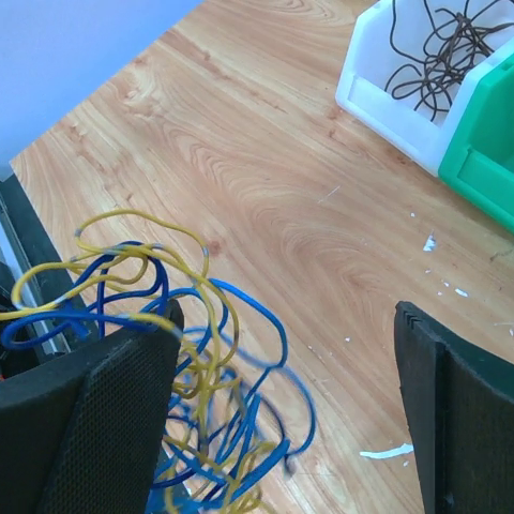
<question>the white bin at <404, 125> less than 470 millimeters from the end effector fingertips
a. Yes b. No</question>
<answer>a</answer>
